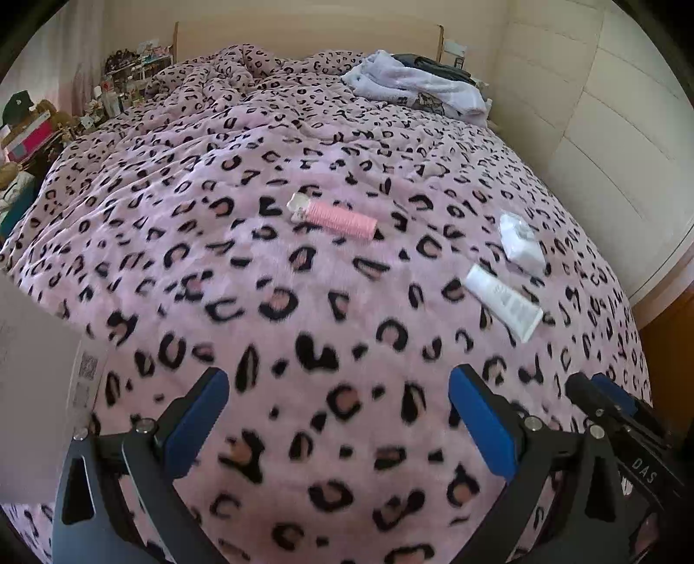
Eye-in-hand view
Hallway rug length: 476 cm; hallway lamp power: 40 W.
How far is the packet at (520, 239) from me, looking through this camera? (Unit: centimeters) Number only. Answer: 29.3
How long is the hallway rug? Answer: The hallway rug is 476 cm long.
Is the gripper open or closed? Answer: The gripper is open.
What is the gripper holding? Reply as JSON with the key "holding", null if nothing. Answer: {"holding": null}
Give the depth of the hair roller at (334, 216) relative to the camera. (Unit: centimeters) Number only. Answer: 29.7
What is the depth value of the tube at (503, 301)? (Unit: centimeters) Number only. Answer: 25.2
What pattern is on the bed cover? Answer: Leopard print
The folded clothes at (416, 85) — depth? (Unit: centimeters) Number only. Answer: 67.4
